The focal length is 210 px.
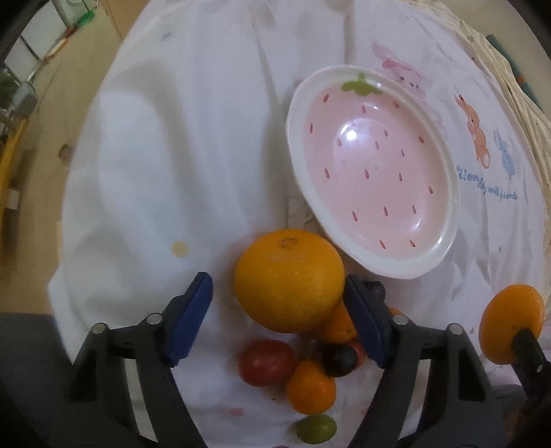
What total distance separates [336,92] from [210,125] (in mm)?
117

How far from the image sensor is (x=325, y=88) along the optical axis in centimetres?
15.5

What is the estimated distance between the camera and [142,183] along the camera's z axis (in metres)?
0.111

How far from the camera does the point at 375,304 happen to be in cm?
8.1

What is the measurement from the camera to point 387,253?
148mm

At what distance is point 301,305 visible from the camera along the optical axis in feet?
0.305

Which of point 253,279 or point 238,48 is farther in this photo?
point 238,48

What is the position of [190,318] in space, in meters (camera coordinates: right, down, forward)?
(-0.037, 0.041, 0.078)

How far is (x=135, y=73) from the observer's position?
0.111 m

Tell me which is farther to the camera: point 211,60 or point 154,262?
point 211,60

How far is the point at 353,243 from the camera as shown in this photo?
0.431ft

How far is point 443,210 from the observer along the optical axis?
6.69 inches

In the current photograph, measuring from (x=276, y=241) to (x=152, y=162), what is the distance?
92 mm

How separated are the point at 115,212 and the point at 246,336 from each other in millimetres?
114

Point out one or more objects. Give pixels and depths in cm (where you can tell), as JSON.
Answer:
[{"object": "woven mat", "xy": [527, 114]}, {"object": "floor", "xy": [41, 145]}, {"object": "red tomato", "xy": [267, 362], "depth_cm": 10.7}, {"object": "green grape", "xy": [317, 427]}, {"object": "dark grape", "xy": [339, 358], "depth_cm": 10.8}, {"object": "pink strawberry-patterned plate", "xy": [375, 172], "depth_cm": 17.2}]

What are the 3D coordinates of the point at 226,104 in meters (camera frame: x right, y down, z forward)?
(-0.037, -0.085, 0.135)

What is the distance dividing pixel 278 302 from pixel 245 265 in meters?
0.025

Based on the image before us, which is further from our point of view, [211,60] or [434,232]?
[434,232]
